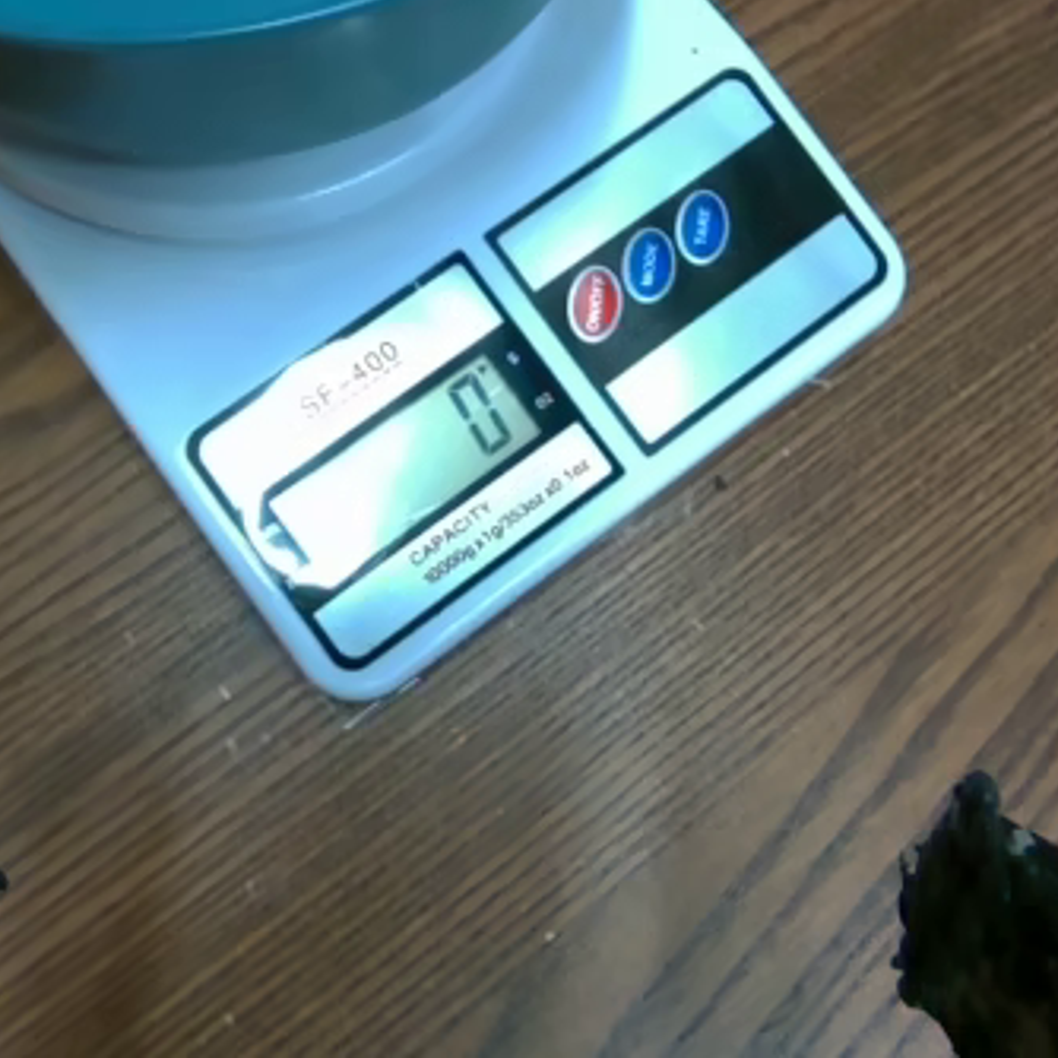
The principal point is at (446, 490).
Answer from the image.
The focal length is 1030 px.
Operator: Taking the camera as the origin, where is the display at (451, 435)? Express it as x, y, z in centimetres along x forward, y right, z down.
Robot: 20.3, 0.1, -1.1
